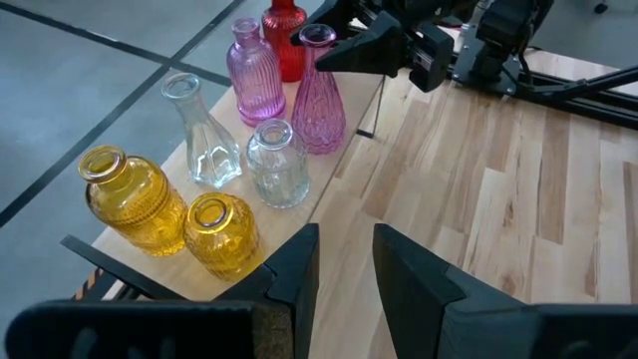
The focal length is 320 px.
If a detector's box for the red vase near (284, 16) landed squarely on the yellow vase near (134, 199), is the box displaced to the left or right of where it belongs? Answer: Left.
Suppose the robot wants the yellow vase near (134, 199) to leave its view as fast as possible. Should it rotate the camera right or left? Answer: Right.
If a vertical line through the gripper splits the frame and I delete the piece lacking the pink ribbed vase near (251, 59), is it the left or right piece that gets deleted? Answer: Right.
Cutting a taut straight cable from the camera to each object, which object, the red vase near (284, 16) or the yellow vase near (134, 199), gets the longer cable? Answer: The red vase.
